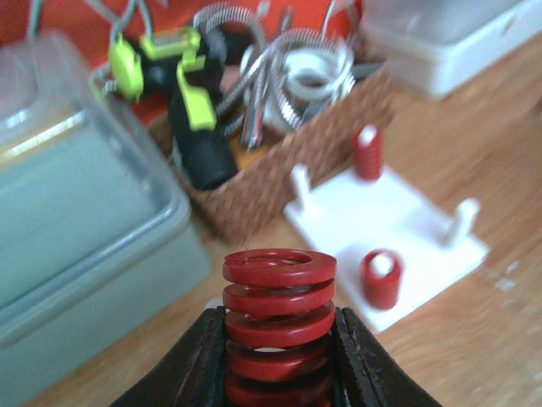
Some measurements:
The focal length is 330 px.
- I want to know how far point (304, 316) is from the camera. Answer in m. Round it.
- approx. 0.08 metres
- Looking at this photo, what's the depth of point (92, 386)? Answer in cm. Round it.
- approx. 30 centimetres
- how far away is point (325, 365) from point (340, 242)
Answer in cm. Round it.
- approx. 25 centimetres
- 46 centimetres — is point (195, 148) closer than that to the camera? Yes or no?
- yes
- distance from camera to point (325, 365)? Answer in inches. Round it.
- approx. 3 inches
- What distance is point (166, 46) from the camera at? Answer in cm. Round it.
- approx. 34 centimetres
